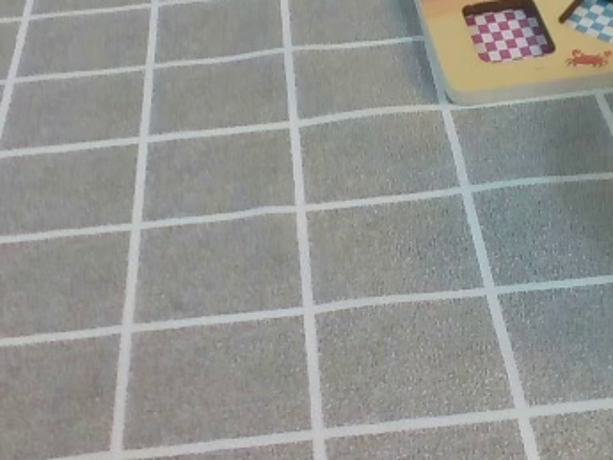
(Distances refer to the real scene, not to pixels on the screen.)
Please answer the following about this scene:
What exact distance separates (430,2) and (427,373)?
0.169 meters

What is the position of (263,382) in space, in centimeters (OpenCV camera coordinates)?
(-1.1, 4.0, 28.2)

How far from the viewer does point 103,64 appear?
1.302ft

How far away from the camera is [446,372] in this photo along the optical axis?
0.909ft

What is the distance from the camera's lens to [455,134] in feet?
1.129

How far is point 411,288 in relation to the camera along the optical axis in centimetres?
29.9

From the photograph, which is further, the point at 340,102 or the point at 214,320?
the point at 340,102

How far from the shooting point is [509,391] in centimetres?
27.1

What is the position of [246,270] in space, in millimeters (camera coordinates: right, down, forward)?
(-17, 12, 311)

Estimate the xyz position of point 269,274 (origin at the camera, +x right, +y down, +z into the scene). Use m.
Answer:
(-0.011, 0.013, 0.309)

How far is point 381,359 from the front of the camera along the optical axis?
0.926 feet

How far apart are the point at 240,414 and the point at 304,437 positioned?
0.060 feet

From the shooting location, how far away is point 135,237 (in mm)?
327

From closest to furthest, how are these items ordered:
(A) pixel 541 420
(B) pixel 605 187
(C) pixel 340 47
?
(A) pixel 541 420 → (B) pixel 605 187 → (C) pixel 340 47

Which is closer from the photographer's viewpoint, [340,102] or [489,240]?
[489,240]

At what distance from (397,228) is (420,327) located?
3.9 cm

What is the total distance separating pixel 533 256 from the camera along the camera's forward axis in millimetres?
302

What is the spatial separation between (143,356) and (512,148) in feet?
0.429

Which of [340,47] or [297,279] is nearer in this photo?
[297,279]

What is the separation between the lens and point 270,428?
0.891 feet

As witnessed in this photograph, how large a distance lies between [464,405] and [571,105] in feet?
0.403

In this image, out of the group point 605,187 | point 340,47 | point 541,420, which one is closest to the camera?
point 541,420
